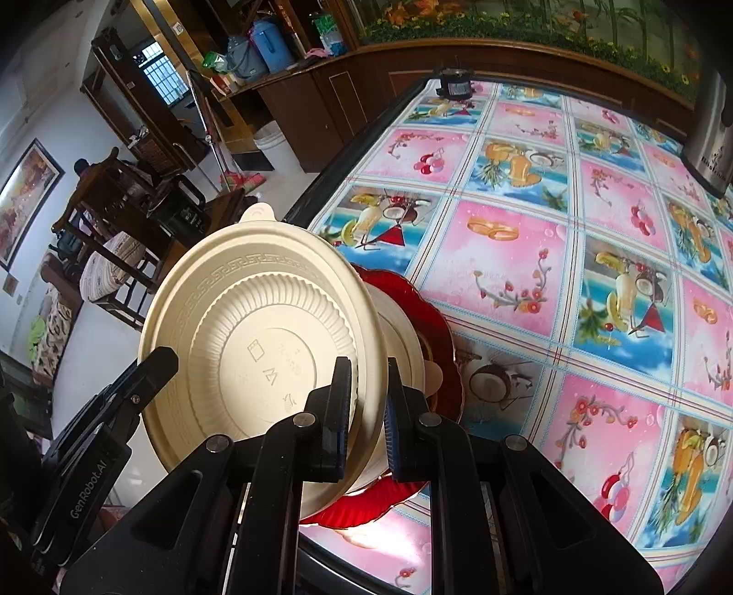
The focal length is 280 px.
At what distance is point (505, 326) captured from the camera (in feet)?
0.69

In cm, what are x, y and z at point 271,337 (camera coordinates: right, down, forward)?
(-5.3, 2.2, 15.6)

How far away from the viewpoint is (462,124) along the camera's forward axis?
361 millimetres

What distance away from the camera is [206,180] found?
2.34 meters

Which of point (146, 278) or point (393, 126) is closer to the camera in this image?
point (393, 126)

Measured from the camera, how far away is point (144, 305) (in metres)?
1.63

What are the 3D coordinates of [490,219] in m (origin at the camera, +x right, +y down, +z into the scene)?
(0.132, -0.083, 0.264)

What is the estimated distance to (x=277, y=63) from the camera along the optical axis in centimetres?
107.3

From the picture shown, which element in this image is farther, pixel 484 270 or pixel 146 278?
pixel 146 278

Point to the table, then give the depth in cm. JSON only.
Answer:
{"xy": [504, 256], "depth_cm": 24.0}

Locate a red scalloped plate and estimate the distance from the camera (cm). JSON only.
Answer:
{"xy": [440, 348], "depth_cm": 17.6}

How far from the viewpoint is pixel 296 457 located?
6.3cm

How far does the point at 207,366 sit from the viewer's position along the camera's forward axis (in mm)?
156

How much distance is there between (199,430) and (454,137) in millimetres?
444

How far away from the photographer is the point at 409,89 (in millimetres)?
479

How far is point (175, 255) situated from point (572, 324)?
1.19 meters

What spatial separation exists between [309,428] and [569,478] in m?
0.20

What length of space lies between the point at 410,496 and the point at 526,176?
0.34m

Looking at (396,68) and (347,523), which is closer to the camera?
(347,523)
